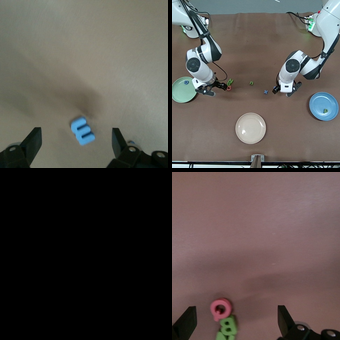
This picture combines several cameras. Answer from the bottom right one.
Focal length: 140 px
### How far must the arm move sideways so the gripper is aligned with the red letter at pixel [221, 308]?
30mm left

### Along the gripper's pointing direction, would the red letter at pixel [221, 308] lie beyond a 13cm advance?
No

